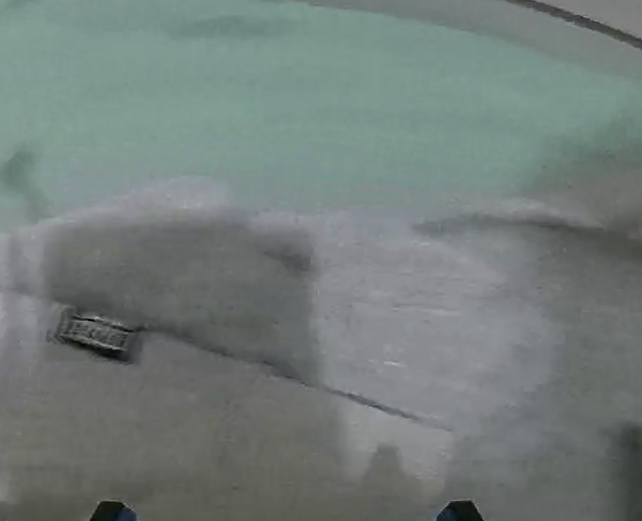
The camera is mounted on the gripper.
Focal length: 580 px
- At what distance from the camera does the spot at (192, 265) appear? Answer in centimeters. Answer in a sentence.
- The camera is 18.8 cm from the spot at (192, 265).
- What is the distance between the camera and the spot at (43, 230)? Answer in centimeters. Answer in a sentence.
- It's about 19.3 cm away.
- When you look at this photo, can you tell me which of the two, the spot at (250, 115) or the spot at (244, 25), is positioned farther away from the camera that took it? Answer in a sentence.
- The spot at (244, 25) is the farther one.
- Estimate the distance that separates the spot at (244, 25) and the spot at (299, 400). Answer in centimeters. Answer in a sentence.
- My estimate is 22.6 cm.
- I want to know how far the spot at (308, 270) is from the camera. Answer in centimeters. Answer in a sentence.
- Its depth is about 20.9 cm.
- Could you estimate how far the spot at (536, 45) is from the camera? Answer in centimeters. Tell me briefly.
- About 33.5 cm.
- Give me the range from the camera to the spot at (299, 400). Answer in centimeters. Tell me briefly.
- 16.6 cm or so.
